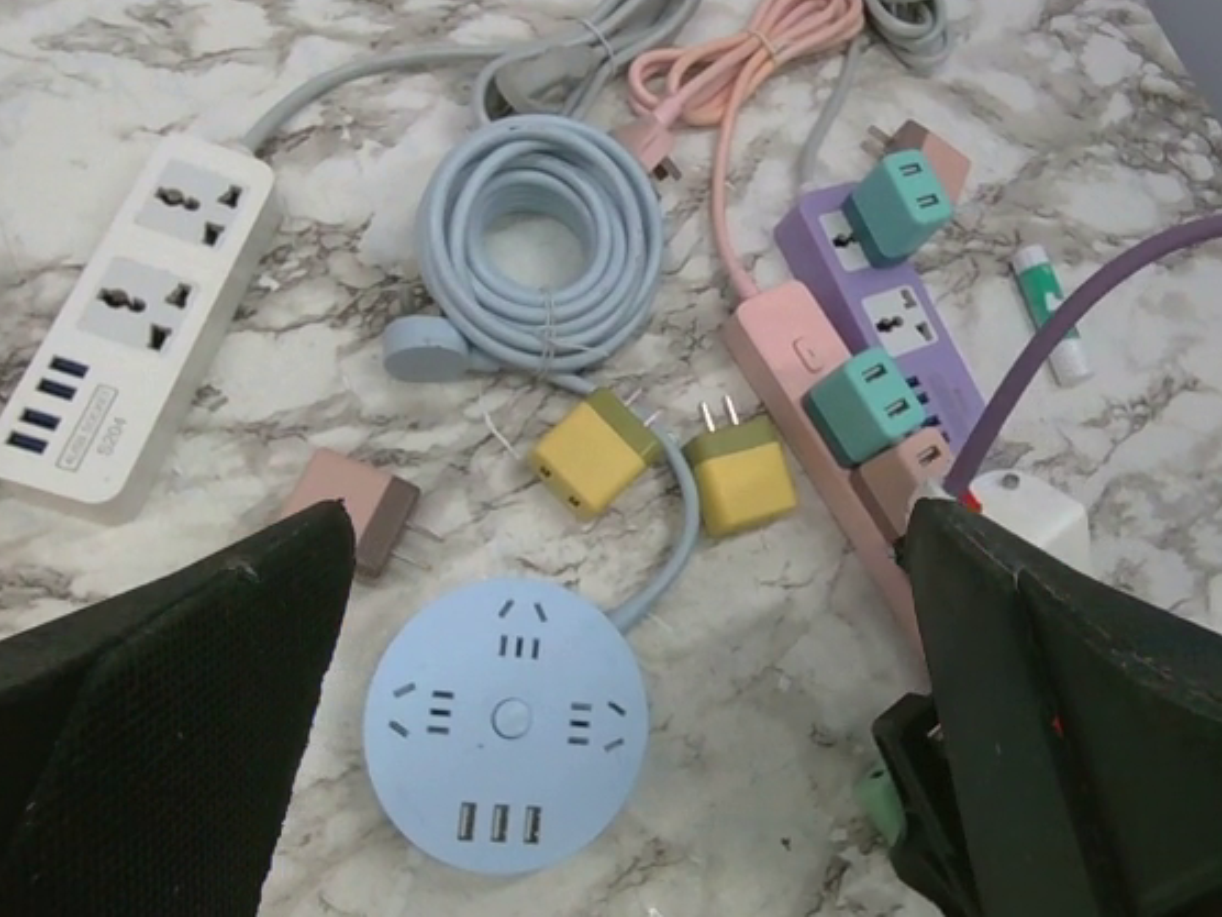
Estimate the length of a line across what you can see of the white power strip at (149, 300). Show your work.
Physical span: about 15.7 cm
Edges: (52, 495), (226, 147)
Span in the image = sqrt((226 - 52)^2 + (495 - 147)^2) = 389 px
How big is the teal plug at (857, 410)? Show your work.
Physical span: about 4.7 cm
Edges: (820, 435), (907, 379)
Span in the image = sqrt((907 - 820)^2 + (435 - 379)^2) = 103 px
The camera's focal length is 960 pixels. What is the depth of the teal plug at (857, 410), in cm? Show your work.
Depth = focal length * physical span / span in the image = 960 * 4.7 / 103 = 43.8 cm
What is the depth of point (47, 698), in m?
0.075
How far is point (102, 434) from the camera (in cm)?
34.7
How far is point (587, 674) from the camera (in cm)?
37.4
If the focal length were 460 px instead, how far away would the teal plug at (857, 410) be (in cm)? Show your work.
Depth = focal length * physical span / span in the image = 460 * 4.7 / 103 = 21.0 cm
